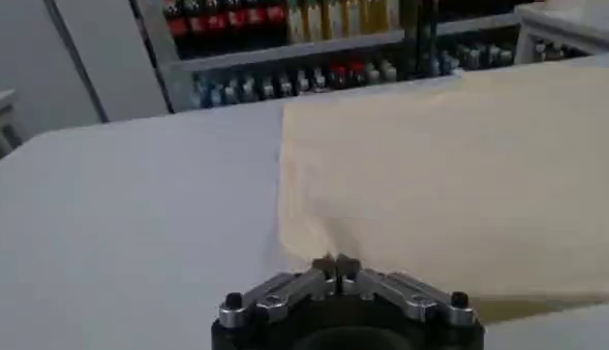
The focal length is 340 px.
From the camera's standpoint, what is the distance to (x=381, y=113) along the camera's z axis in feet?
1.70

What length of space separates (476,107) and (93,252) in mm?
521

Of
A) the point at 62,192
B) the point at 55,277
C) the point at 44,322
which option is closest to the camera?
the point at 44,322

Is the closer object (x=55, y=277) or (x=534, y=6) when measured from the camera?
(x=55, y=277)

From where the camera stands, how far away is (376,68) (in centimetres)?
143.1

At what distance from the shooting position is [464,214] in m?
0.31

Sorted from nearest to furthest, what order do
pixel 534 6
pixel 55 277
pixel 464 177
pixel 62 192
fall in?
pixel 55 277
pixel 464 177
pixel 62 192
pixel 534 6

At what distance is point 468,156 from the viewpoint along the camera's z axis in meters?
0.40

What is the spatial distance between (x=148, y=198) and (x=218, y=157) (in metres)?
0.11

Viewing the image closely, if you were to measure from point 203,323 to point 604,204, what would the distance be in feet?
1.20

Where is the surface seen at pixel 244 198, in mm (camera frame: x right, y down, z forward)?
(-67, 27, 383)

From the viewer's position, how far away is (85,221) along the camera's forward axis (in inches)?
15.02

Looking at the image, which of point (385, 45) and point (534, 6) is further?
point (385, 45)

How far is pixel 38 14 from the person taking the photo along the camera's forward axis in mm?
1703

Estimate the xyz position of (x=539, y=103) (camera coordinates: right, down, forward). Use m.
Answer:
(0.345, -0.105, 0.489)

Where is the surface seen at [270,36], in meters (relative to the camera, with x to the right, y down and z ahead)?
(-0.129, -0.525, 1.304)

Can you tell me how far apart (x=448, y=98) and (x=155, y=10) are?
1.09 meters

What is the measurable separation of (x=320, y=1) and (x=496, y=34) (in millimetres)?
797

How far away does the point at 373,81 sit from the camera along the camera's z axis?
4.522 feet

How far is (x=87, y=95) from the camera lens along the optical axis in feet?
6.25

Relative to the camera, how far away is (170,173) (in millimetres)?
451

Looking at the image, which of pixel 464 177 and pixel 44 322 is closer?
pixel 44 322

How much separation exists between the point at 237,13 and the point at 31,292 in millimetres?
1152
